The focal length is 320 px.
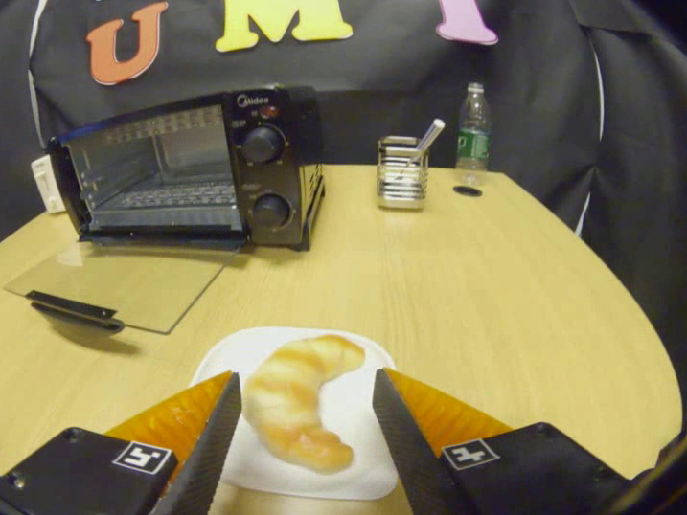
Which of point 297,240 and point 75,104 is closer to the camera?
point 297,240

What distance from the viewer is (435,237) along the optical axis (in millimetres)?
380

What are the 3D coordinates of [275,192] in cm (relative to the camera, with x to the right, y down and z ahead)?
(-6.6, -7.3, 29.5)

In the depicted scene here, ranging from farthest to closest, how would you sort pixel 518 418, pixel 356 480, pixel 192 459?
pixel 518 418, pixel 356 480, pixel 192 459

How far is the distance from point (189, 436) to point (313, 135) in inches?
15.01

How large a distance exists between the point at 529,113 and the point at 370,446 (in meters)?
0.876

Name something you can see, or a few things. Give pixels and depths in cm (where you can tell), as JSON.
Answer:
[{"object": "croissant", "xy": [294, 400], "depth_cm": 15.3}, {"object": "water bottle", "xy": [472, 136]}, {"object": "worktop", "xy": [472, 288], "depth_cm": 29.1}, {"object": "white plate", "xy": [357, 457], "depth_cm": 14.4}, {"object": "wire caddy", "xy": [400, 171]}, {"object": "black handle", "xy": [75, 311], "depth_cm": 18.3}]

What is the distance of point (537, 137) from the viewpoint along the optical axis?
65.4 cm

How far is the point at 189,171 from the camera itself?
0.501 meters

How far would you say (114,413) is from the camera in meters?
0.156

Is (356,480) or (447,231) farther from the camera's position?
(447,231)

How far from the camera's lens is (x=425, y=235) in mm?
385

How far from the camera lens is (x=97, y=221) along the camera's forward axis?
0.338 meters

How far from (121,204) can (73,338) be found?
9.60 inches

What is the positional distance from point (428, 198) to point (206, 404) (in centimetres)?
47.3

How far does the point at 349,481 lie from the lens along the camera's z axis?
5.10 inches

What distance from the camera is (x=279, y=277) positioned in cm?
31.2

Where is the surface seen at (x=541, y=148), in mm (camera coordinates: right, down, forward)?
(554, -328, 666)
